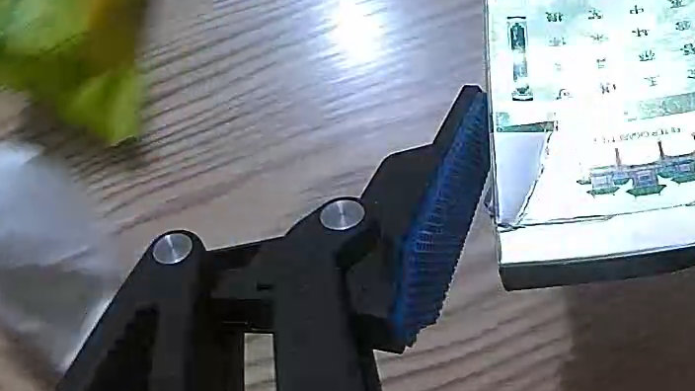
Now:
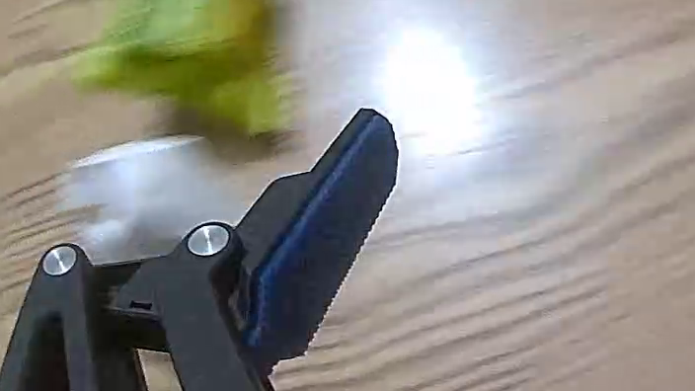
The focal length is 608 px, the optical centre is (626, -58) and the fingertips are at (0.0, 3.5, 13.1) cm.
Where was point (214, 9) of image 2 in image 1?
[74, 5]
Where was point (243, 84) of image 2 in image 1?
[108, 83]
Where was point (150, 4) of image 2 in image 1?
out of view
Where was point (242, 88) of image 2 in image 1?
[107, 87]
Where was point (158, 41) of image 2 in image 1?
[13, 35]
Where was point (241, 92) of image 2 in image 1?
[106, 92]
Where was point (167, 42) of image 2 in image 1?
[22, 37]
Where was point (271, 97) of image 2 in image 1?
[135, 100]
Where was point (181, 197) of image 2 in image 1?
[31, 219]
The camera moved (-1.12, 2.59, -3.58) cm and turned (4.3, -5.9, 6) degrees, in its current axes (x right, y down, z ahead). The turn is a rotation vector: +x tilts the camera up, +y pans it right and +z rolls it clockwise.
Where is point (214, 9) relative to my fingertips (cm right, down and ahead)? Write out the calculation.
Same point in image 1: (74, 5)
Lens distortion: too large to triangulate
Depth by eye ≈ 20.0 cm
Right of the camera ≈ -16.4 cm
Down from the camera ≈ 2.7 cm
Offset = (right, down, depth) − fingertips = (-16.4, 2.7, 20.0) − (0.0, 3.5, 13.1) = (-16.4, -0.8, 6.9) cm
Between the fingers? no
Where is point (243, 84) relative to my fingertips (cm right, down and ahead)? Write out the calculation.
Same point in image 1: (108, 83)
Lens distortion: too large to triangulate
Depth by eye ≈ 19.9 cm
Right of the camera ≈ -15.0 cm
Down from the camera ≈ 5.6 cm
Offset = (right, down, depth) − fingertips = (-15.0, 5.6, 19.9) − (0.0, 3.5, 13.1) = (-15.0, 2.1, 6.8) cm
Between the fingers? no
